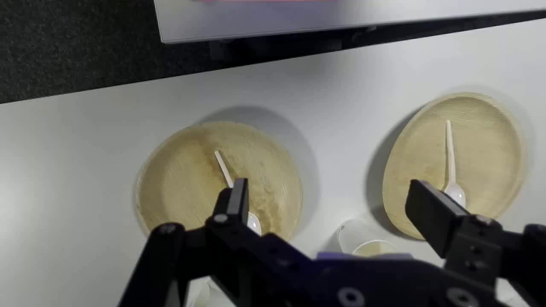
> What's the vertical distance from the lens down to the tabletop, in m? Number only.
0.442
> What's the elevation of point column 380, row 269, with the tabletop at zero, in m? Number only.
0.374
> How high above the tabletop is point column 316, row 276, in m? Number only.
0.375
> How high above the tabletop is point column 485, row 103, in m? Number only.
0.016
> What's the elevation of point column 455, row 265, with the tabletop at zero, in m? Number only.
0.373
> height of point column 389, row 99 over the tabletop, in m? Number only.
0.000
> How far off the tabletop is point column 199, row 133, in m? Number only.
0.020
